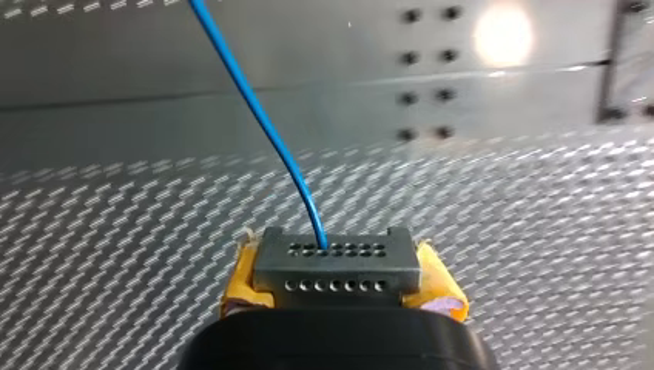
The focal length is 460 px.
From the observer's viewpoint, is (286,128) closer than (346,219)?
Yes

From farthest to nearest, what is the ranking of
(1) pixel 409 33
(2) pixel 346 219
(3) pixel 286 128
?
(2) pixel 346 219 > (3) pixel 286 128 > (1) pixel 409 33

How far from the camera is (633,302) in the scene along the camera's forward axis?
449 millimetres

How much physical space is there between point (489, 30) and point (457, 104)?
0.059 meters

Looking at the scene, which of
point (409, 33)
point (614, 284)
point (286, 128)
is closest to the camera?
point (409, 33)

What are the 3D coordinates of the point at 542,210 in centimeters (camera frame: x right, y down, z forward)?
(18.8, 1.1, 41.2)

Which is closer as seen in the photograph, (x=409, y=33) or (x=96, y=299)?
(x=409, y=33)

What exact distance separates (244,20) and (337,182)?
0.484 ft

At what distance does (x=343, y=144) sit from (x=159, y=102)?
5.95 inches

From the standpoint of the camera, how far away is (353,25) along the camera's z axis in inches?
13.99

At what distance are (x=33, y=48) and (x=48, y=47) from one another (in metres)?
0.012

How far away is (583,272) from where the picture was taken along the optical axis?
0.435 m

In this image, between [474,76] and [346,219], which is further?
[346,219]

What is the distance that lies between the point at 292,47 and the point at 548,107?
212 millimetres

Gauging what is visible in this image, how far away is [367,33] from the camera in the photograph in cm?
35.7

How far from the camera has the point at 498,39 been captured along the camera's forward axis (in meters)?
0.361

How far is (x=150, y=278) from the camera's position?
425mm

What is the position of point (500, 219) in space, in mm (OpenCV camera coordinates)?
(153, 19, 415)

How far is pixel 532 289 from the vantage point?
440 millimetres

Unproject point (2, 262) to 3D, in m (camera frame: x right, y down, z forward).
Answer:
(-0.292, 0.058, 0.416)

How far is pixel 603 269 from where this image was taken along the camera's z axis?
17.12 inches

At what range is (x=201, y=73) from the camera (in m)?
0.365

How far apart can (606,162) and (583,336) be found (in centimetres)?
17.9
